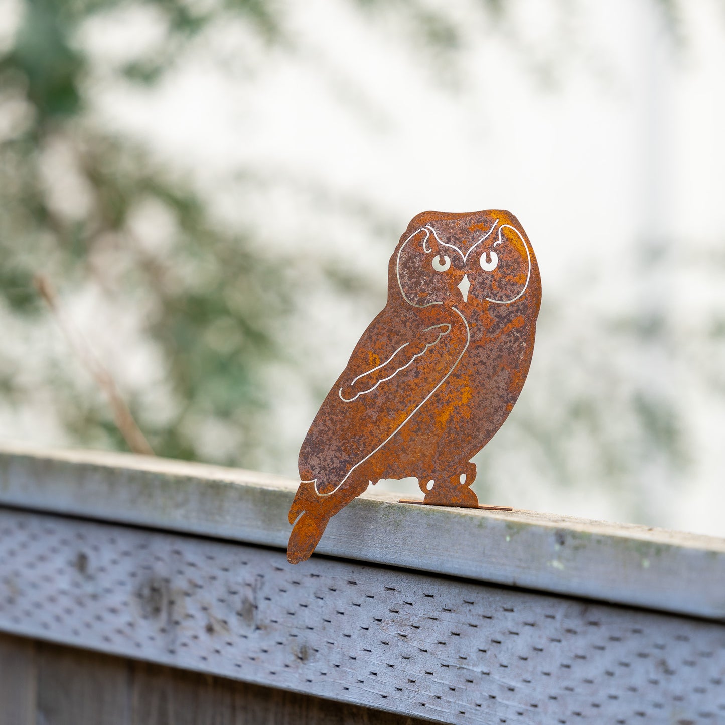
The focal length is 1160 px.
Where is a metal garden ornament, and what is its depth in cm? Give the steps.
Pixel: (426, 372)
Opposite edges: (301, 560), (513, 218)
Size in pixels = sqrt((513 - 301)**2 + (560 - 218)**2) = 402 px
Physical size ~ 24.8 cm
Distance = focal length * physical size / size in pixels = 1160 * 24.8 / 402 = 71.6 cm
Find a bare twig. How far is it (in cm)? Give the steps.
Pixel: (95, 372)
Opposite edges: (37, 275), (147, 454)
Size in pixels = sqrt((147 - 37)**2 + (454 - 275)**2) = 210 px
Physical size ~ 18.8 cm
Distance = focal length * physical size / size in pixels = 1160 * 18.8 / 210 = 103.8 cm
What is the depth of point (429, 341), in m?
0.715
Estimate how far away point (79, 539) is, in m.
0.885
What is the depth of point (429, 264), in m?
0.717
